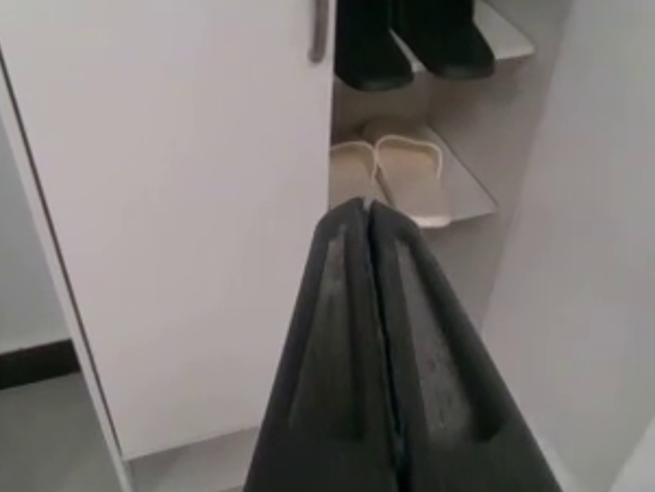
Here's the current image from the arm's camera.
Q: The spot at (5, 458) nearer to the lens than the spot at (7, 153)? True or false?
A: false
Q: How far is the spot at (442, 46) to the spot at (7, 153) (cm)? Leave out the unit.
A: 56.1
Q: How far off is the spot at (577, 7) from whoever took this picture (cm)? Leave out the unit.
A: 71.8
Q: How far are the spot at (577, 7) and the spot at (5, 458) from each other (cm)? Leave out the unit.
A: 99.3
